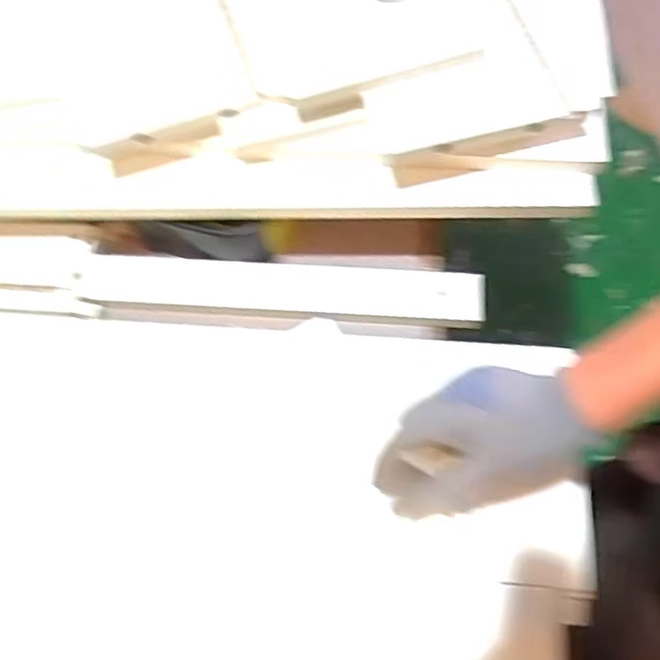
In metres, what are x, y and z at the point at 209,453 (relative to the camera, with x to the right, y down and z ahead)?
(-0.106, 0.109, 0.563)

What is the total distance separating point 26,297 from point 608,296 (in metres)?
1.344

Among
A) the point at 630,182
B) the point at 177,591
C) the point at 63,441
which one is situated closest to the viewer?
the point at 177,591

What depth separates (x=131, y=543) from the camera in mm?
540

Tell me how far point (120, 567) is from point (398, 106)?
457mm

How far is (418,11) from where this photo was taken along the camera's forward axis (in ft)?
1.881

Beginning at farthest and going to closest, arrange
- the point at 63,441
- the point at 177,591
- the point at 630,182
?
1. the point at 630,182
2. the point at 63,441
3. the point at 177,591

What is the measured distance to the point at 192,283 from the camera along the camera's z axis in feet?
2.050

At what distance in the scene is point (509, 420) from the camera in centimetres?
40.0

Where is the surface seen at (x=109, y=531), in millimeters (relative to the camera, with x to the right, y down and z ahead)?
(-188, 172, 545)

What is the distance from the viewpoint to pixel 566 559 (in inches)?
18.01

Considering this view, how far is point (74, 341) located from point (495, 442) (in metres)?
0.397

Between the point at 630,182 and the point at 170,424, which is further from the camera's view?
the point at 630,182

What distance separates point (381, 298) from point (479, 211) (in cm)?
12.0

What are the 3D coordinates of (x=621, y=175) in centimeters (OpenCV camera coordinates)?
(77.7, -41.3, 170.2)

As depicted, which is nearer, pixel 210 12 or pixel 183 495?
pixel 183 495

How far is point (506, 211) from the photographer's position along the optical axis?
0.564 metres

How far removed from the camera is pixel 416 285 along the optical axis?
2.004ft

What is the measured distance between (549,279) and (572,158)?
1027mm

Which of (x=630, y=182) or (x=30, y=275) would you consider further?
(x=630, y=182)

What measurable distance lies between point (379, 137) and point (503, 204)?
125 millimetres

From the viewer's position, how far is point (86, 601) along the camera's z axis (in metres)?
0.516

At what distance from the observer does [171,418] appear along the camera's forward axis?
57.4 centimetres
